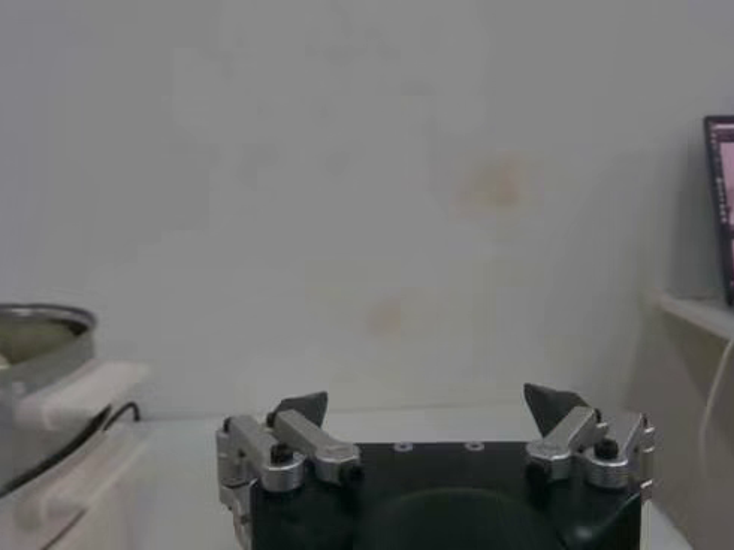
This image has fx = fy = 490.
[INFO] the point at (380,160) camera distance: 67 centimetres.
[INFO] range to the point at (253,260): 69 centimetres.
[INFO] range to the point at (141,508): 52 centimetres.
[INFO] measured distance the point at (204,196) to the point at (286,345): 23 centimetres.
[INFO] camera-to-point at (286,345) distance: 71 centimetres.
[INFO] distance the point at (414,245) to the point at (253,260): 22 centimetres.
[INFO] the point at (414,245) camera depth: 69 centimetres.
